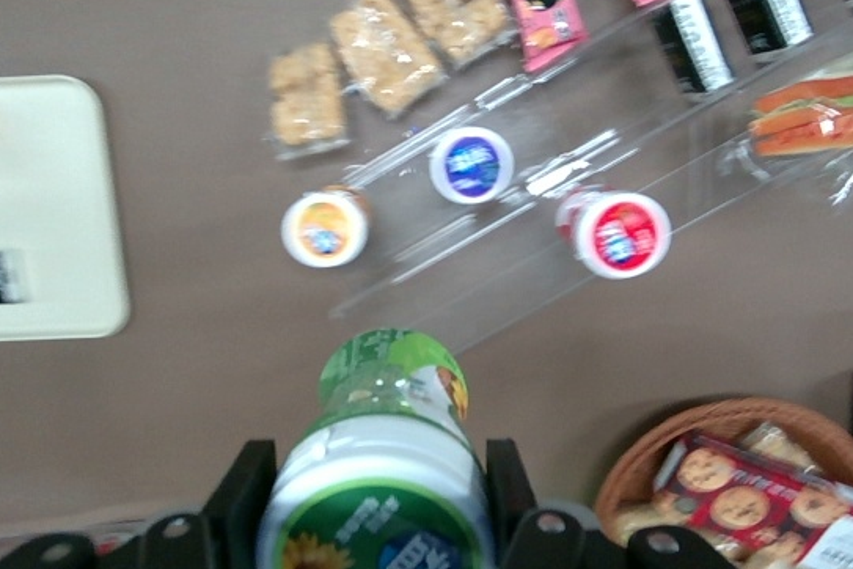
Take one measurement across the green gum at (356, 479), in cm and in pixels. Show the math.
Actual span: about 4.6 cm
Endpoints: (277, 479), (483, 479)
Span in pixels = 483 - 277 = 206 px
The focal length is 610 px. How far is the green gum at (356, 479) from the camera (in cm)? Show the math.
Depth = focal length * actual span / span in pixels = 610 * 4.6 / 206 = 13.6 cm
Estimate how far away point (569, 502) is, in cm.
67.4
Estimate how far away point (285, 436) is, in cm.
66.2
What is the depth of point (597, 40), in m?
0.58
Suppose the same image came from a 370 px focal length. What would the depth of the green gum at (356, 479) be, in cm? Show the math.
Depth = focal length * actual span / span in pixels = 370 * 4.6 / 206 = 8.3 cm
